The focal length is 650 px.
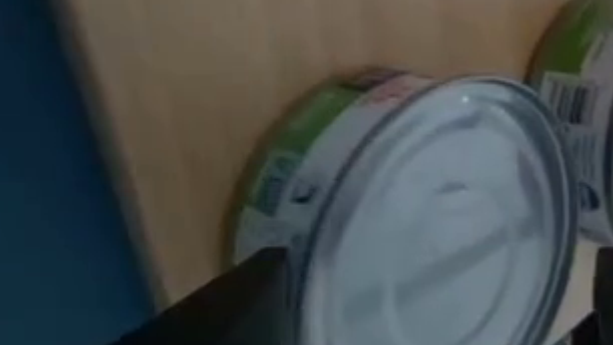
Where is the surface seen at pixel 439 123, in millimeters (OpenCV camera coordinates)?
(25, -9, 120)

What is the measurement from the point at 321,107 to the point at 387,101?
0.018 meters

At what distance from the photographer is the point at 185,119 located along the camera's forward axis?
0.133 metres

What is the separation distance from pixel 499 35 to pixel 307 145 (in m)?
0.086

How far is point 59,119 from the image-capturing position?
0.160 metres

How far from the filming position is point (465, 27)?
0.173 m

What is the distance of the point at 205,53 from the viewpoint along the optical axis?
0.133 metres

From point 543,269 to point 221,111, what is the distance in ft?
0.273

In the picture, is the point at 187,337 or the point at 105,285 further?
the point at 105,285

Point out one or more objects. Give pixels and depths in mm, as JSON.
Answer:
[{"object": "plain silver tin", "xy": [417, 257], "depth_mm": 126}]

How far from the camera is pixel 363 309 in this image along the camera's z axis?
0.395ft

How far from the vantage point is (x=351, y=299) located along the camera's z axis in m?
0.118

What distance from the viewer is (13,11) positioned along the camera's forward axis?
15.0cm

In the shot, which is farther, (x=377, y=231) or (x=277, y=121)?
(x=277, y=121)

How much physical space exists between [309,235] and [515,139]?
2.00 inches

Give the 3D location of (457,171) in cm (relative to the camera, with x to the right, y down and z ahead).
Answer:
(3.0, 0.0, 12.7)

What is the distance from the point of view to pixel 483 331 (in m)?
0.143
